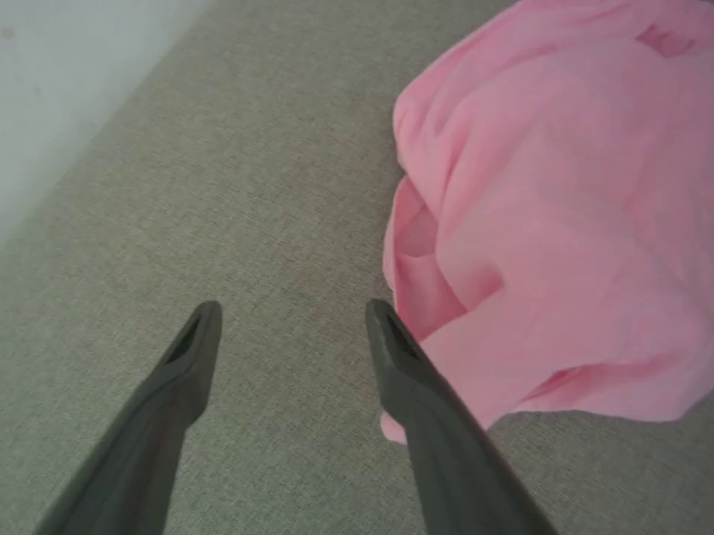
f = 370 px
| lens-to-spot at pixel (45, 468) distance | 18 cm |
| the spot at pixel (202, 91) range from camera | 27 cm |
| the spot at pixel (399, 43) depth from viewpoint | 26 cm |
| farthest of the spot at pixel (416, 426) and the spot at pixel (368, 85) | The spot at pixel (368, 85) |
